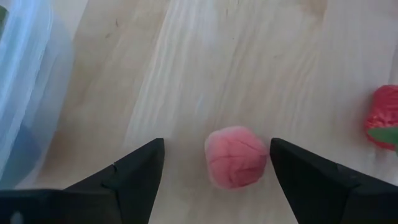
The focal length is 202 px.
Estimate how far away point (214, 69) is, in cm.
11.8
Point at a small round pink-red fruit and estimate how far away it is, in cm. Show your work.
Pixel: (236, 157)
Edges: (206, 161), (268, 152)
Size in pixels = sqrt((268 - 206)**2 + (161 - 152)**2) = 63 px
Real size ~ 3.2 cm
Depth = focal length * real size / size in pixels = 202 * 3.2 / 63 = 10.3 cm
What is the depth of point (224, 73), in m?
0.118
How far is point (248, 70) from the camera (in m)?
0.119
